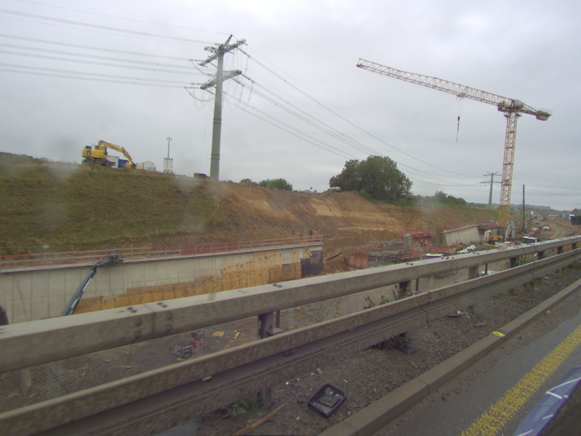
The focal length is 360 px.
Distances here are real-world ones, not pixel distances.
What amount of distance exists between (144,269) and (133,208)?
10958 mm

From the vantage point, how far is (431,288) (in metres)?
20.8

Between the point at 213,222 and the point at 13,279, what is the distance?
2407 cm

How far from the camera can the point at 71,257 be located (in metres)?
32.2

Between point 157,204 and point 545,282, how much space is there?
46141mm

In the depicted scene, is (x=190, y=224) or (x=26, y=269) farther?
(x=190, y=224)

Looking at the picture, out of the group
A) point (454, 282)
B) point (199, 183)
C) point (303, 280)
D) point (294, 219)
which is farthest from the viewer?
point (294, 219)

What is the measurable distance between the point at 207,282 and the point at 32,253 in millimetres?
17764

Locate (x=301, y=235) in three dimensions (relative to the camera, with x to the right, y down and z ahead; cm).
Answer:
(149, 252, 5254)

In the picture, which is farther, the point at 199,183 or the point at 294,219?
the point at 294,219

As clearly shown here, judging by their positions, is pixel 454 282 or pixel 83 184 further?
pixel 83 184

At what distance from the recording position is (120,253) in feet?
115

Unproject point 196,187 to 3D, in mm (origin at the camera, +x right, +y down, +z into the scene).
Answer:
(-14713, -4574, 55803)

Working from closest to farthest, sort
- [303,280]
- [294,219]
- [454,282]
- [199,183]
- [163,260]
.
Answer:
[454,282] < [163,260] < [303,280] < [199,183] < [294,219]

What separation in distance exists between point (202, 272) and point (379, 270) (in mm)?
34879

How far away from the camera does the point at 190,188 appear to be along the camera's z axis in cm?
5440

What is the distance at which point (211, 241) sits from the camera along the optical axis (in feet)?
152

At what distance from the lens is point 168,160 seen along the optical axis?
61449 mm

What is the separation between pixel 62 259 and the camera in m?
34.1

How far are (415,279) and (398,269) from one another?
8181mm

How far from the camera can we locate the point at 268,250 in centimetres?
4878

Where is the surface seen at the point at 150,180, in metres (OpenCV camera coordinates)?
(-20.62, -5.35, 51.73)

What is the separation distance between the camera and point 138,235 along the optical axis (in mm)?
40884
